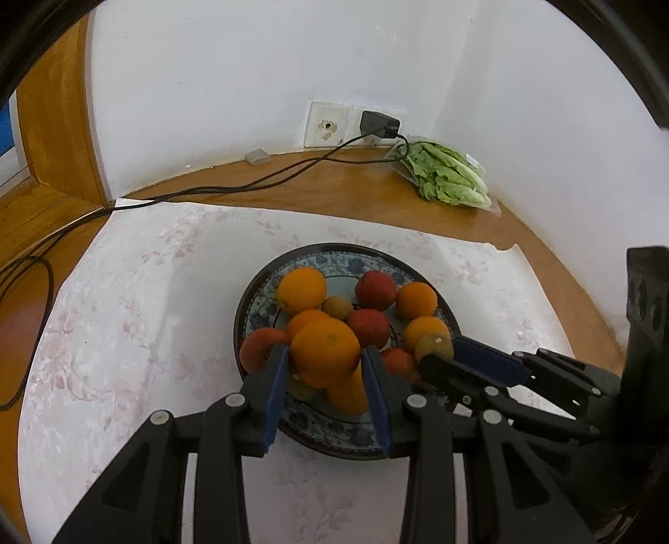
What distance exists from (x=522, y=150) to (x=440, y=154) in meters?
0.280

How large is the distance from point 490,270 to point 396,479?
279 millimetres

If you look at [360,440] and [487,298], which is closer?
[360,440]

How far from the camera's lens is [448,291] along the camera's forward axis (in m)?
0.249

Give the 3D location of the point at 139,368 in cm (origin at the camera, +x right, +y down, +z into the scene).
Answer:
(-12.9, 5.7, 13.8)

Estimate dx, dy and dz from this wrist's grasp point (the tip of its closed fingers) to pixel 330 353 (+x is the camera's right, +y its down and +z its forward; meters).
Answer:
(0.003, -0.005, -0.019)

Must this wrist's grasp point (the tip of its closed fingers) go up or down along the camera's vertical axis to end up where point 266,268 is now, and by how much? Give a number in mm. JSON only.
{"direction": "up", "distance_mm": 48}

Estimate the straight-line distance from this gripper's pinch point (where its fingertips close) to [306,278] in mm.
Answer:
61

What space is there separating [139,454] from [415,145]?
0.503m

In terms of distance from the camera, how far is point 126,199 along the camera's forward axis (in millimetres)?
240

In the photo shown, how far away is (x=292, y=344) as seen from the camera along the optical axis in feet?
0.392

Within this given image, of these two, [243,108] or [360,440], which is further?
[243,108]

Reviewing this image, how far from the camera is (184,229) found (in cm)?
23.3

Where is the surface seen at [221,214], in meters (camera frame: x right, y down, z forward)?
(-0.113, -0.078, 0.259)

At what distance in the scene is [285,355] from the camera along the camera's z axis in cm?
10.9

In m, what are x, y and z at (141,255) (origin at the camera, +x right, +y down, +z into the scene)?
(-0.174, -0.029, 0.198)

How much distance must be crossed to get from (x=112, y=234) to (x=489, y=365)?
36.0 cm

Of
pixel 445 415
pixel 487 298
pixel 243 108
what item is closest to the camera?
pixel 445 415

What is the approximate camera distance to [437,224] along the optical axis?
344 millimetres

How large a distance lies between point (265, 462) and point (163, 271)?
0.172 m

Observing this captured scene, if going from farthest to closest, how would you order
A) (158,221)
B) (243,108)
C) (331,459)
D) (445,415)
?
(243,108)
(158,221)
(331,459)
(445,415)

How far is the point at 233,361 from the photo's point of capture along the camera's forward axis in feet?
0.529

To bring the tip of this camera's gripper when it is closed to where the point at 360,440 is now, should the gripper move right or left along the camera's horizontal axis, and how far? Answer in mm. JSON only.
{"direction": "right", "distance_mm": 22}

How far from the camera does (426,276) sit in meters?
0.257

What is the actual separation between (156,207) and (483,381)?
1.123 feet

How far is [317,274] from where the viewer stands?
0.599 ft
